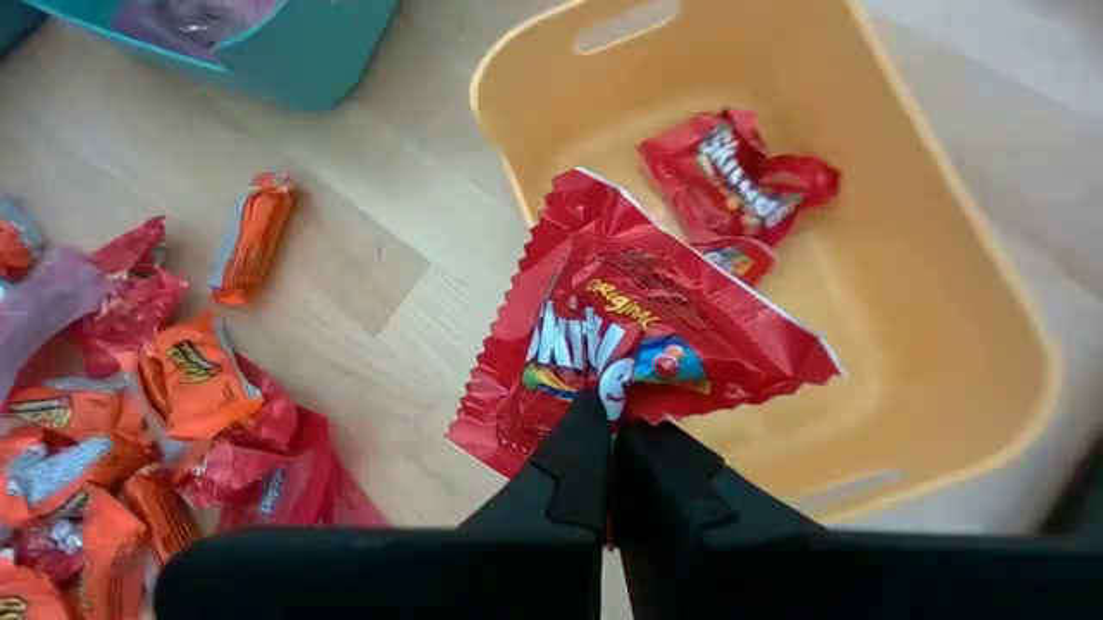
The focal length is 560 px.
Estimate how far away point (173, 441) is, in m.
0.273
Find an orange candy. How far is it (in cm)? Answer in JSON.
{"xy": [250, 241], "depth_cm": 28.2}
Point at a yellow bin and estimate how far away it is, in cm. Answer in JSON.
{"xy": [893, 276], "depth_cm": 22.2}
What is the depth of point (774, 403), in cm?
24.4
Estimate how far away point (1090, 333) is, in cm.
23.6
